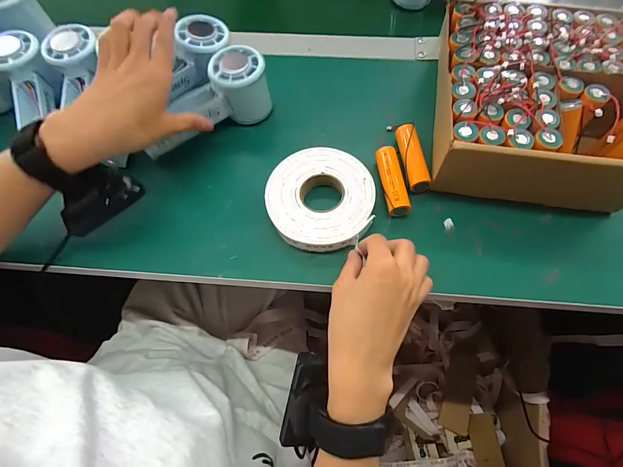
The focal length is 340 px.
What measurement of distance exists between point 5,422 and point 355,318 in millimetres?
206

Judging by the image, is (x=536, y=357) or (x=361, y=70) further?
(x=536, y=357)

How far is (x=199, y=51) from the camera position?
37.2 centimetres

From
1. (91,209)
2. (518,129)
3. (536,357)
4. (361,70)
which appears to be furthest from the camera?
(536,357)

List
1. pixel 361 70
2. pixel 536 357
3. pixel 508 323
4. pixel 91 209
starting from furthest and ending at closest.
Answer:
pixel 508 323 → pixel 536 357 → pixel 361 70 → pixel 91 209

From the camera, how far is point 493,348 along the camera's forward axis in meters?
0.745

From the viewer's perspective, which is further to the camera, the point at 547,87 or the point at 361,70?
the point at 361,70

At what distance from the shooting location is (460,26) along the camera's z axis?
0.339m

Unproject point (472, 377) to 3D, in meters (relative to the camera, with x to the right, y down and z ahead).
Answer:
(0.372, 0.334, 0.740)

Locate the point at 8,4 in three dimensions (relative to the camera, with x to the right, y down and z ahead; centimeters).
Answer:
(-35.5, -26.9, 44.1)

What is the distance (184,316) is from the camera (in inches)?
18.33

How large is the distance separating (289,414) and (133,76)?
1.017 feet

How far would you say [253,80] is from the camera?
35.7 centimetres

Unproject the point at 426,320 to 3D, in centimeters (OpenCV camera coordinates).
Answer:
(27.0, 20.6, 76.6)

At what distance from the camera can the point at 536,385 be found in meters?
0.597

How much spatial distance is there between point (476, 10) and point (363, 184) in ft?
0.704

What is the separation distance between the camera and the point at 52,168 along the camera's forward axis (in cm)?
29.0

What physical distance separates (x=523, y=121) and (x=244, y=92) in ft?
0.865

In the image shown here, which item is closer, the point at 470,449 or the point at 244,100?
the point at 244,100

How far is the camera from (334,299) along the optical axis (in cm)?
26.1

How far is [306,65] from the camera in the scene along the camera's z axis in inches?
17.22

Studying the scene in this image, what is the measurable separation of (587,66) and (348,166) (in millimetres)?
238

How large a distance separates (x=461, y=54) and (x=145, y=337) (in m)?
0.482
